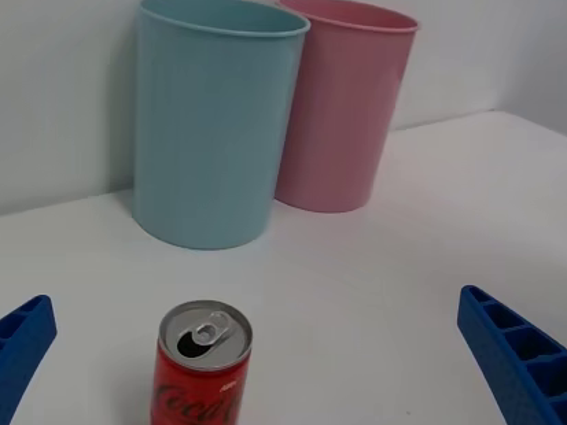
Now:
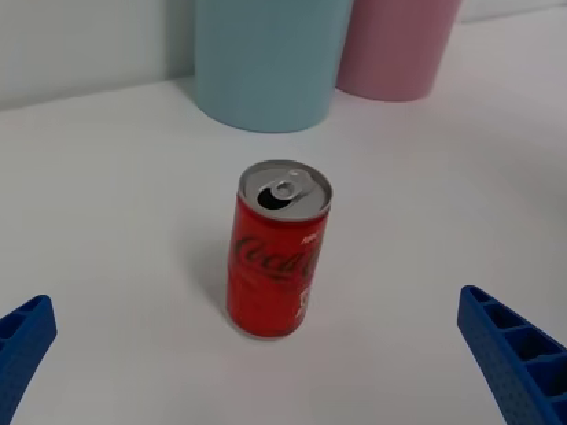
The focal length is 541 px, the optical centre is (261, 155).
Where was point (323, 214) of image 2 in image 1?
[242, 360]
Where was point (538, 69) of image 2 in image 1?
[469, 175]
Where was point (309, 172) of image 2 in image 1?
[230, 312]
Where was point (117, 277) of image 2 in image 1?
[37, 421]
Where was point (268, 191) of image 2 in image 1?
[189, 335]
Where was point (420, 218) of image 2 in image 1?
[353, 340]
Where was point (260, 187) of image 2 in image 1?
[181, 331]
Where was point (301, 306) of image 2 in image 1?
out of view
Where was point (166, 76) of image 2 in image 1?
[108, 188]
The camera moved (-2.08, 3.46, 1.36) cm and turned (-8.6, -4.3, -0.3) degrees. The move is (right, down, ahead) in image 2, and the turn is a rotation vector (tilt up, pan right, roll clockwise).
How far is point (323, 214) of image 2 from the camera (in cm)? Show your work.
Same point in image 1: (242, 360)
Lens distortion: small
With the camera's turn undone = (242, 360) rotated by (8.6, 4.3, 0.3) degrees = (282, 272)
Shift in y = 272 - 214 = 58 px
Pixels from centre = 272 - 155 = 117 px
Depth = (focal length · move down - pixels from centre · move ahead) / shift = (541 · 3.46 - 117 · 1.36) / 58 = (1871.86 - 159.12) / 58 = 1712.74 / 58 = 29.5 cm
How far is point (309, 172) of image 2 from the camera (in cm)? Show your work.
Same point in image 1: (230, 312)
Lens distortion: small
With the camera's turn undone = (230, 312) rotated by (8.6, 4.3, 0.3) degrees = (270, 227)
Shift in y = 227 - 172 = 55 px
Pixels from centre = 227 - 155 = 72 px
Depth = (focal length · move down - pixels from centre · move ahead) / shift = (541 · 3.46 - 72 · 1.36) / 55 = (1871.86 - 97.92) / 55 = 1773.94 / 55 = 32.3 cm
